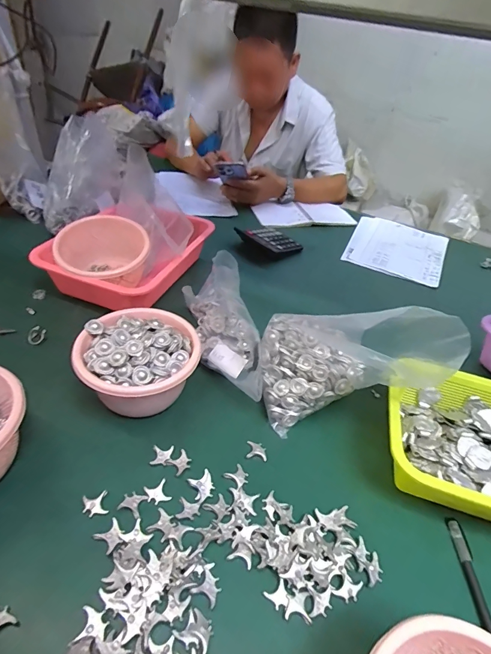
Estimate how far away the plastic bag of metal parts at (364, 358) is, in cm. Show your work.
Edges: (262, 396), (466, 327)
Actual size ≈ 29.4 cm
Size in the image = √((466 − 262)² + (396 − 327)²) = 215 px
Focal length ≈ 360 px
Depth = focal length × actual size / size in the image = 360 × 29.4 / 215 = 49.2 cm
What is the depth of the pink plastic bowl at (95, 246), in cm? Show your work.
Edges: (52, 249), (150, 249)
Actual size ≈ 16.9 cm
Size in the image = 150 − 52 = 98 px
Depth = focal length × actual size / size in the image = 360 × 16.9 / 98 = 62.1 cm
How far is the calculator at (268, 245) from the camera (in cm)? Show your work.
Edges: (234, 228), (303, 248)
Actual size ≈ 17.0 cm
Size in the image = √((303 − 234)² + (248 − 228)²) = 72 px
Depth = focal length × actual size / size in the image = 360 × 17.0 / 72 = 85.0 cm
